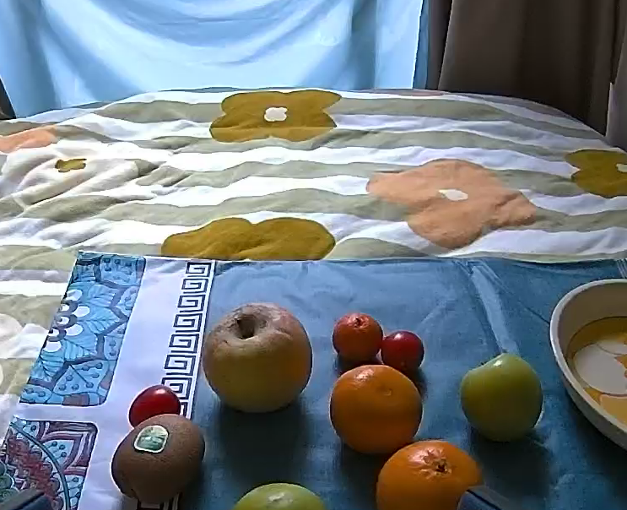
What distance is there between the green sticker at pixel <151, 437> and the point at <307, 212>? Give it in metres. about 0.691 metres
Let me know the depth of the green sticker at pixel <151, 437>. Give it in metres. about 0.342 metres
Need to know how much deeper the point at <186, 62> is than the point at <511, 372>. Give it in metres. about 1.298 metres
